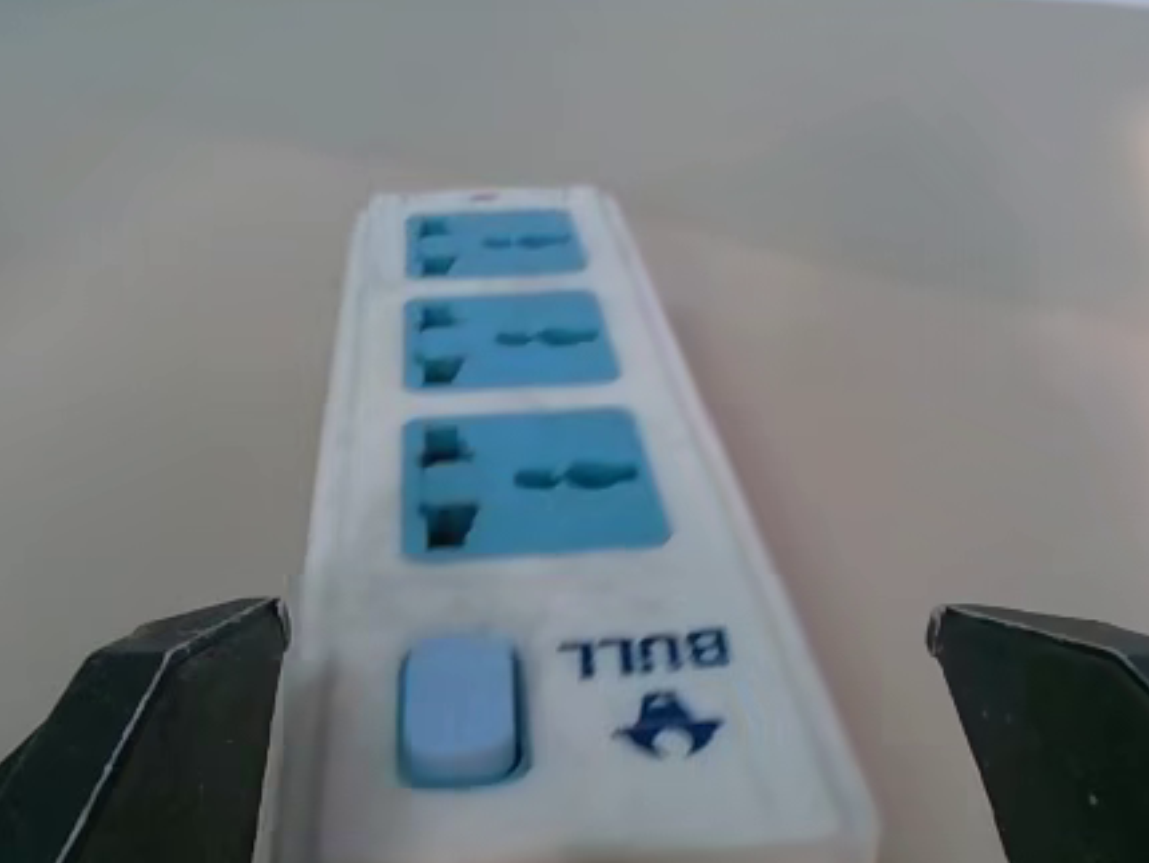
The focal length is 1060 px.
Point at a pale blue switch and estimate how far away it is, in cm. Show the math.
Location: (460, 685)
Edges: (399, 710), (519, 710)
Size in the image = 519 - 399 = 120 px
Actual size ≈ 1.2 cm
Distance from the camera = focal length * actual size / size in the image = 1060 * 1.2 / 120 = 10.6 cm
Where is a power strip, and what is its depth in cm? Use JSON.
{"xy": [573, 786], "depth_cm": 10.0}
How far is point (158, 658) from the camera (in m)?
0.076
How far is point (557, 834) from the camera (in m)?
0.096
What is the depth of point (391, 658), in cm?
11.2
